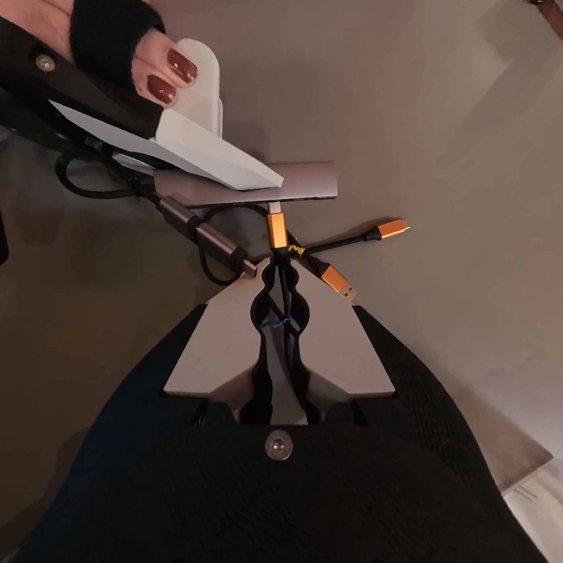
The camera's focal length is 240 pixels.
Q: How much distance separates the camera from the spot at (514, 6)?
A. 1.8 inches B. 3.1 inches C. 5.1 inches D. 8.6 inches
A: D.
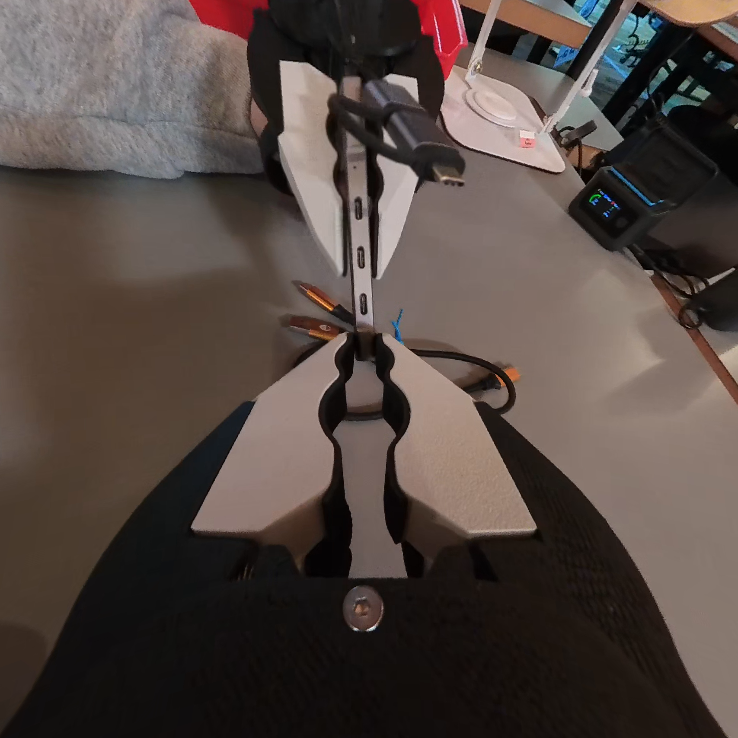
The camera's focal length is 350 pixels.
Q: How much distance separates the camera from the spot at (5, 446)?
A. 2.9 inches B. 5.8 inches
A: B.
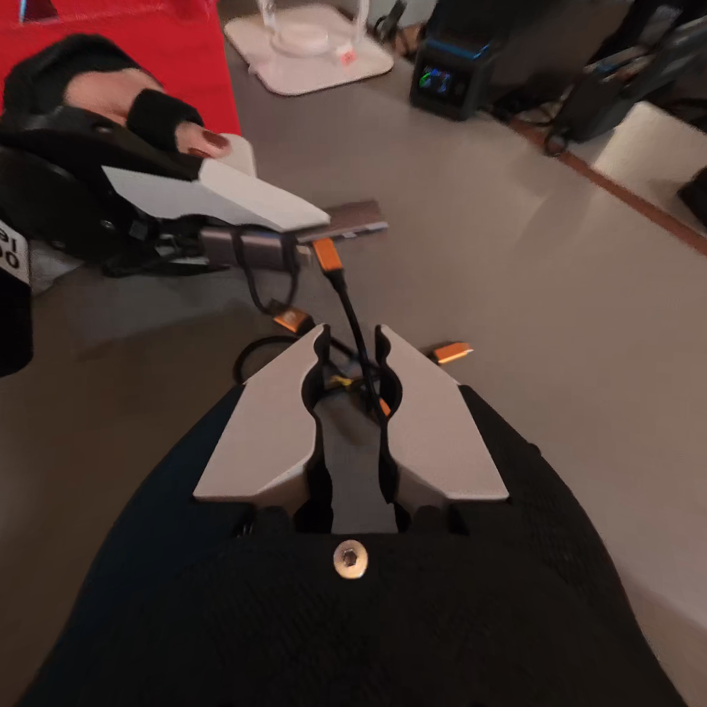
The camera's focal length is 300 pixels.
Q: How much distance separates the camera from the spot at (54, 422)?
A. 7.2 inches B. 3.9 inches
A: A.
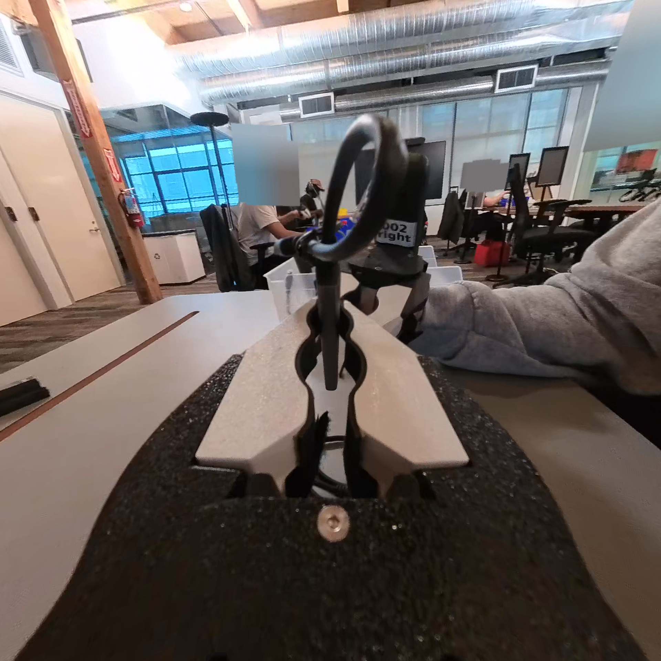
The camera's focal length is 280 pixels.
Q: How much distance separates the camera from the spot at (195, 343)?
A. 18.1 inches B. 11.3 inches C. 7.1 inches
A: A.
